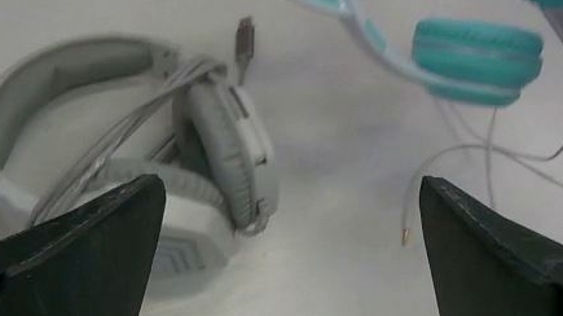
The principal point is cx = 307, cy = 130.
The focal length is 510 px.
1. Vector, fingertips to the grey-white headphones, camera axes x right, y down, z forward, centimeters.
(-4.9, 2.2, 18.0)
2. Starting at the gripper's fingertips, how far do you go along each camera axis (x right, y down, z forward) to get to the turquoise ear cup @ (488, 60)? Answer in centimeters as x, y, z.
(12.2, -6.2, 17.6)
